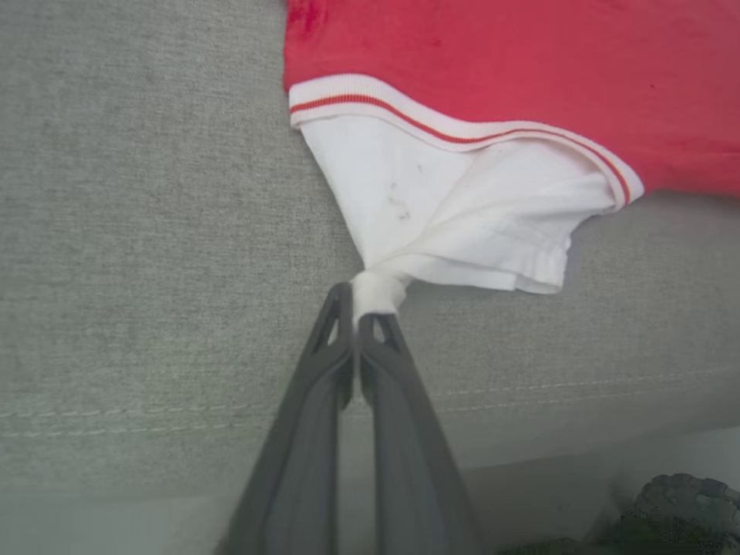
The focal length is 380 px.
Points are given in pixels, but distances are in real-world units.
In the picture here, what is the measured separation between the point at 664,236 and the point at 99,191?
0.242 m

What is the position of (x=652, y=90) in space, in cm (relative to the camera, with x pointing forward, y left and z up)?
(19.8, -15.7, 10.4)

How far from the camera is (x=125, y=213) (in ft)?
0.428

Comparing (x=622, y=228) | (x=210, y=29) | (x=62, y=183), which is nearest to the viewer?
(x=62, y=183)

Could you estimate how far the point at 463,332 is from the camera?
0.516 ft

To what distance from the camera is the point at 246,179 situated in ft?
0.464

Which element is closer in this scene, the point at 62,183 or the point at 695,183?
the point at 62,183

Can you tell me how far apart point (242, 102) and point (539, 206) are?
125 mm

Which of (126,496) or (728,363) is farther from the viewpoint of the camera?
(728,363)

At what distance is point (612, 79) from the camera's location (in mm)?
193

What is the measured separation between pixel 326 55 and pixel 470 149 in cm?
7.2

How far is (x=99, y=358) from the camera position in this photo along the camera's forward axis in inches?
4.86

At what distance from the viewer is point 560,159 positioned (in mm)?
153

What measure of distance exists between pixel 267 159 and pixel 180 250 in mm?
46

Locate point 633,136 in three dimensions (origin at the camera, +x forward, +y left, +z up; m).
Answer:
(0.182, -0.133, 0.071)

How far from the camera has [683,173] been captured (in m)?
0.177

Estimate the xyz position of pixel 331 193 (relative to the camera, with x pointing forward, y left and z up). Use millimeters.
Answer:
(147, 15, 33)

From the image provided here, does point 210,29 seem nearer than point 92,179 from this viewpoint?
No

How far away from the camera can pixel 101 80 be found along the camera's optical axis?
0.451ft

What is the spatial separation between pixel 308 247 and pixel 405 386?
0.273 feet

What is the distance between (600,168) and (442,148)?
0.065 metres

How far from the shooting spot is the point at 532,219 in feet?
0.487

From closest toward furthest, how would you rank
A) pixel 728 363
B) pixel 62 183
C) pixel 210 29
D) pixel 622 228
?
1. pixel 62 183
2. pixel 210 29
3. pixel 622 228
4. pixel 728 363
